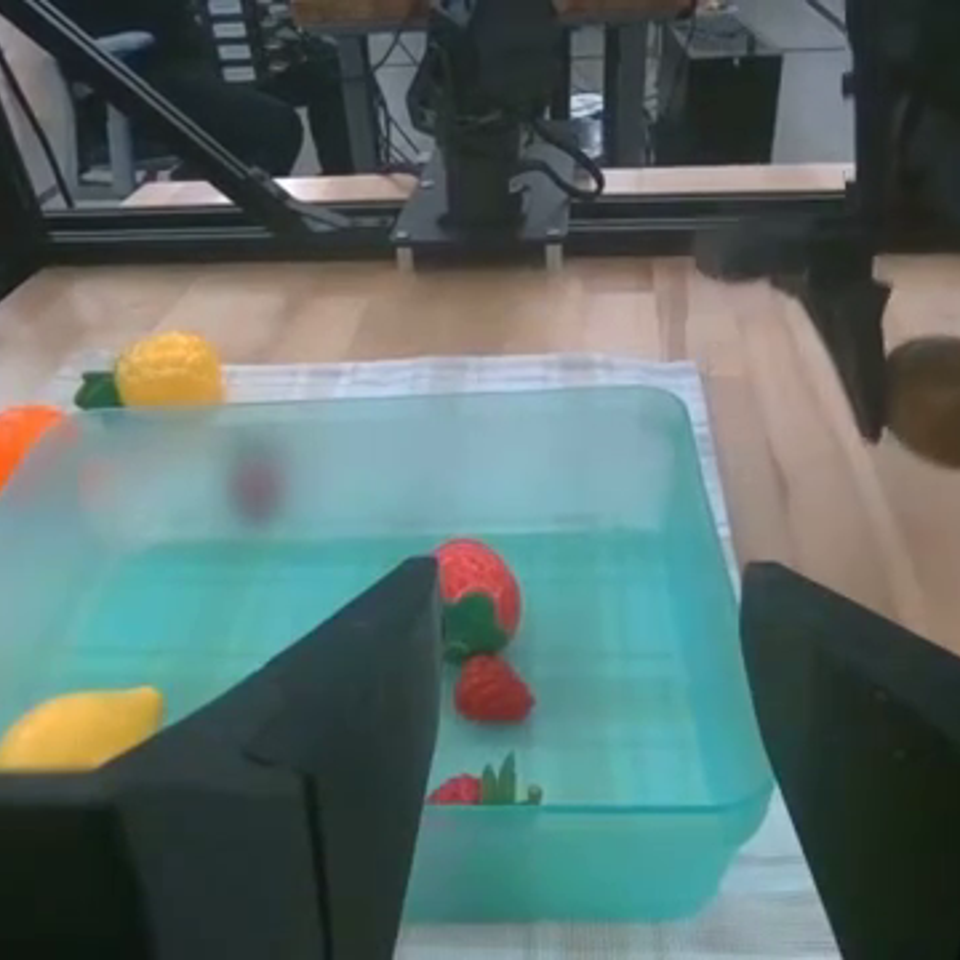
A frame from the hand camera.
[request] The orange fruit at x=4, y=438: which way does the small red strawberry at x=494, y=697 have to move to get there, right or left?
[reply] left
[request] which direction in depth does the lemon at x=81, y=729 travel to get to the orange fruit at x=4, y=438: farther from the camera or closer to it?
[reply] farther
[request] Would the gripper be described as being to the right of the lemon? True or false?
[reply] true
